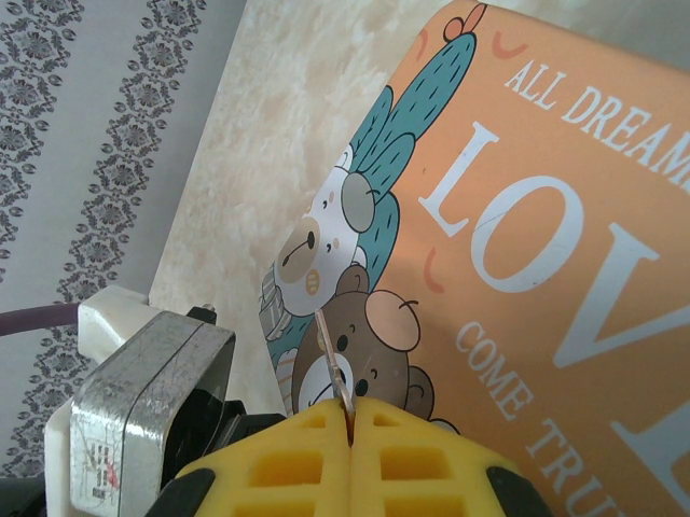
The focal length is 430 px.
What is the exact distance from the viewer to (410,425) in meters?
0.08

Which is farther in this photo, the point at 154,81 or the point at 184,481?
the point at 154,81

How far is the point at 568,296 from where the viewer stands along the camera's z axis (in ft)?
0.25

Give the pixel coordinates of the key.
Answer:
(334, 369)

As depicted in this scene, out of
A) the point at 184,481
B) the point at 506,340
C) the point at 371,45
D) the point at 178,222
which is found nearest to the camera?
the point at 184,481

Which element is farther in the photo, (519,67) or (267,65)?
(267,65)

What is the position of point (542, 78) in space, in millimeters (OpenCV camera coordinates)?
(42, -39, 88)

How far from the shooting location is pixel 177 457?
4.24 inches

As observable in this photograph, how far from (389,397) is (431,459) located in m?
0.03

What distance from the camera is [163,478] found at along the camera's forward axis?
101mm

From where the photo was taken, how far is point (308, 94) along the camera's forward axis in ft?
1.14

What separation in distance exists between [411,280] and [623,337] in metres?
0.05

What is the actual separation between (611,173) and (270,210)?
0.30 m

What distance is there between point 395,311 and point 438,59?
7.0cm

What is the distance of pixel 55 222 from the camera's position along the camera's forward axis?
57.8 centimetres

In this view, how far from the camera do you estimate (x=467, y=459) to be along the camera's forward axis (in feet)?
0.22

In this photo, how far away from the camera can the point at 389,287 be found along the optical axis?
11.3 cm

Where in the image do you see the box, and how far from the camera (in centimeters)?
(538, 268), 8.1 centimeters

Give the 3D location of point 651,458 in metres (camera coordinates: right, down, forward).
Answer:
(0.044, 0.028, 0.061)
